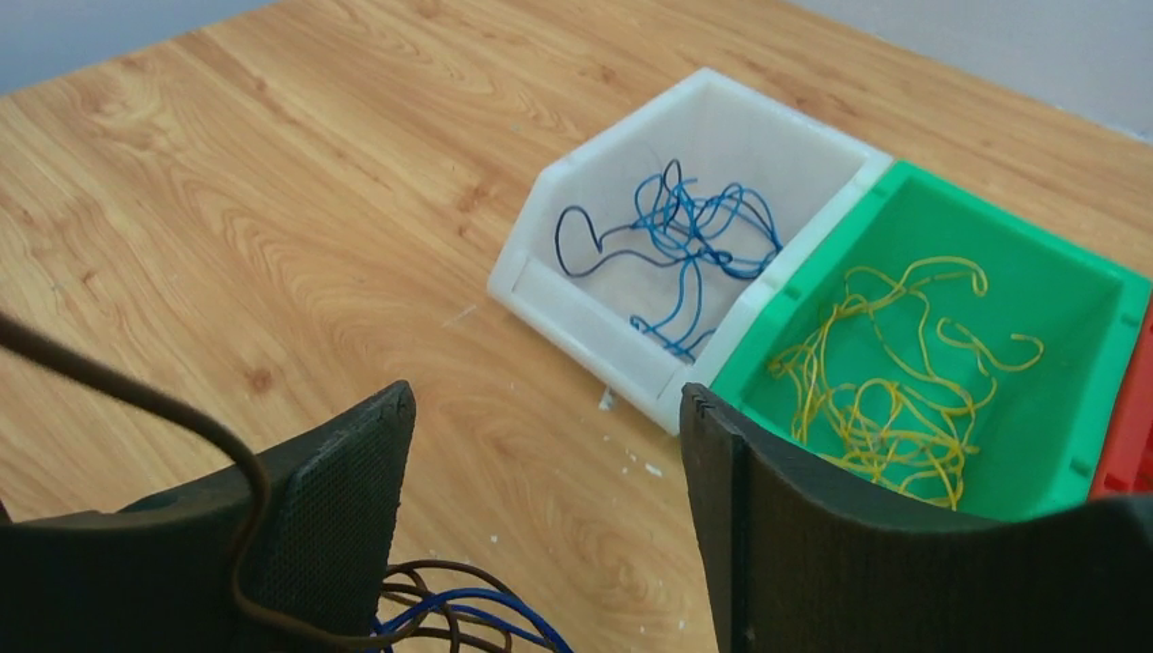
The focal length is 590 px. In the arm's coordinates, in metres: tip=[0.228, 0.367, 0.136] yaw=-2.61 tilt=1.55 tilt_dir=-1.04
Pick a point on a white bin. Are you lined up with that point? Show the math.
White bin: pixel (743, 139)
Going straight down, the gripper lands at: (541, 558)
Offset right in the picture ~ 0.109 m
Offset up in the picture ~ 0.221 m
Picture right, in the arm's axes = (cos(yaw), sin(yaw)) = (cos(-2.61), sin(-2.61)) = (-0.862, -0.507)
Picture up, in the arm's axes = (-sin(yaw), cos(yaw)) = (0.507, -0.862)
Move = offset right * picture right + offset up * picture up = 0.109 * (-0.862, -0.507) + 0.221 * (0.507, -0.862) = (0.018, -0.246) m
Goal = tip + move = (0.228, 0.367) + (0.018, -0.246) = (0.246, 0.121) m
Length of the move = sqrt(0.018**2 + (-0.246)**2) = 0.247 m
Lined up (within 0.02 m)? 0.247 >= 0.02, so no
